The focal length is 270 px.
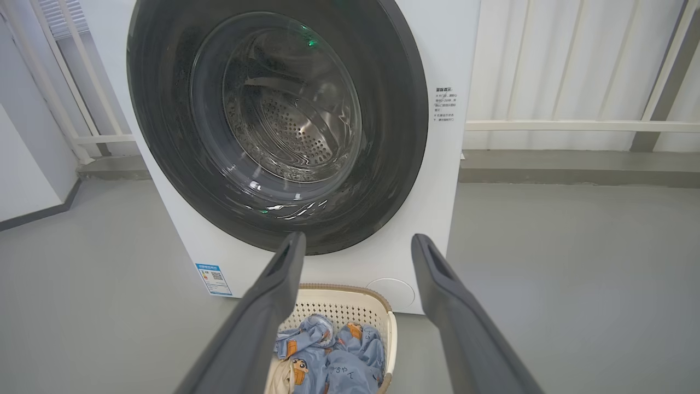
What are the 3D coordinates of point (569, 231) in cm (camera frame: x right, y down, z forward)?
(68.8, 10.9, 81.8)

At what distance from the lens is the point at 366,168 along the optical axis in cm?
40.8

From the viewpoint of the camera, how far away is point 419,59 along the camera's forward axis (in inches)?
12.10

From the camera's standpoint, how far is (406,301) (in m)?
0.572

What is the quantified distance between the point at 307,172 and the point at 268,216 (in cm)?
10.8

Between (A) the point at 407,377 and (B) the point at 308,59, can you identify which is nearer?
(B) the point at 308,59

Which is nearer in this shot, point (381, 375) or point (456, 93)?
point (456, 93)

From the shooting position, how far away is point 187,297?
70.6 cm

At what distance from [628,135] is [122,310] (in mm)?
1979

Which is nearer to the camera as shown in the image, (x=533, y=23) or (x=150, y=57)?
(x=150, y=57)

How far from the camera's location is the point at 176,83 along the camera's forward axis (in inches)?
16.24

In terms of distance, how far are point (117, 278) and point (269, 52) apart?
0.825 meters

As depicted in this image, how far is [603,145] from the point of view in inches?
46.84

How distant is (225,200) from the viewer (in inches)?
19.27

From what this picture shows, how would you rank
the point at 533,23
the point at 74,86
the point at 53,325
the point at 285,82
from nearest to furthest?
1. the point at 285,82
2. the point at 53,325
3. the point at 533,23
4. the point at 74,86

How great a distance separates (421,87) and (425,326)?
1.606 ft

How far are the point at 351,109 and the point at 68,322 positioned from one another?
88.3 cm

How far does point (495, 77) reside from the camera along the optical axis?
108.3 centimetres

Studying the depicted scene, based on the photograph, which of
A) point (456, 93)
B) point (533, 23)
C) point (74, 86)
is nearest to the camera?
point (456, 93)

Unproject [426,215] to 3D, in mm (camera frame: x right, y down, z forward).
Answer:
(134, 33, 460)

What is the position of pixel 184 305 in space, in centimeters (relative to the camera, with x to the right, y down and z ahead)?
(-41.4, 27.8, 68.3)

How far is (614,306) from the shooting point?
578 mm

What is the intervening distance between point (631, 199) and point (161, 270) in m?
1.622
